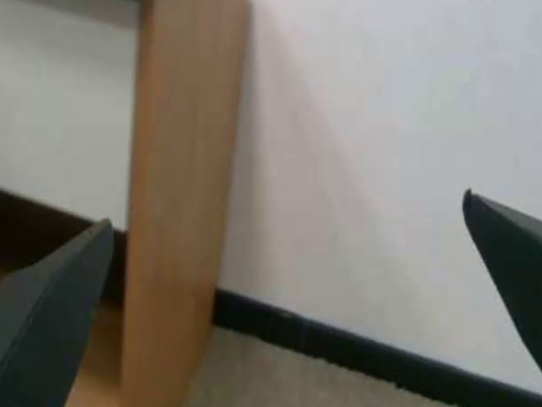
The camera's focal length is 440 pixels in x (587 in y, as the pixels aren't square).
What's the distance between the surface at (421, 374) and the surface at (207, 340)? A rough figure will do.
approx. 15 in
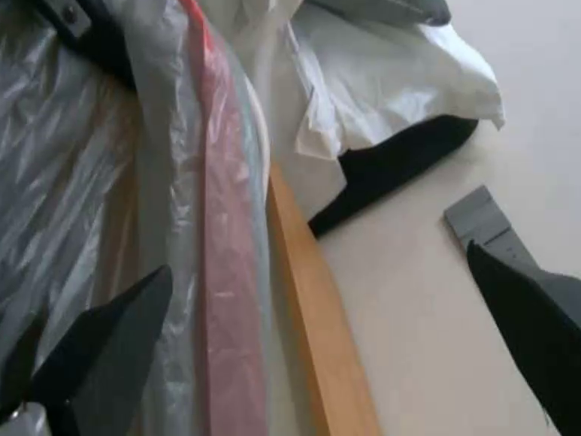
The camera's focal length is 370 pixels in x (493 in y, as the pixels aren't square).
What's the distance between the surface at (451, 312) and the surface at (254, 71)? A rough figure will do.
approx. 18 in
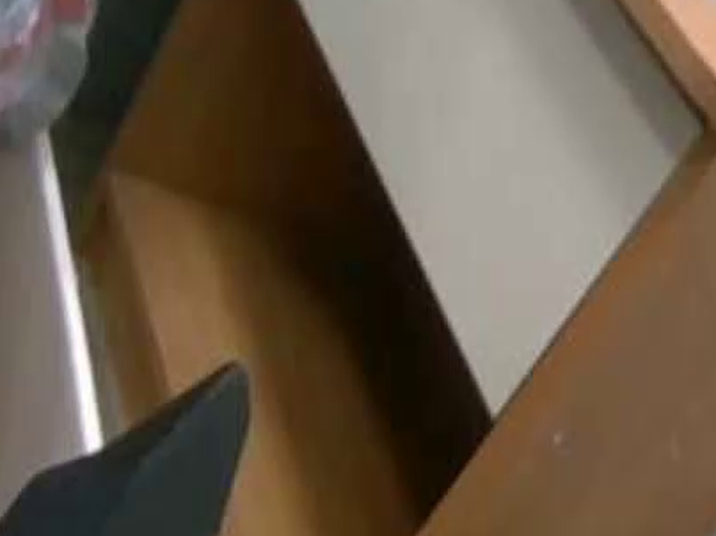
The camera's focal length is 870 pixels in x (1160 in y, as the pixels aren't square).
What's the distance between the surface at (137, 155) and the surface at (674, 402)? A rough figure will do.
approx. 18 in
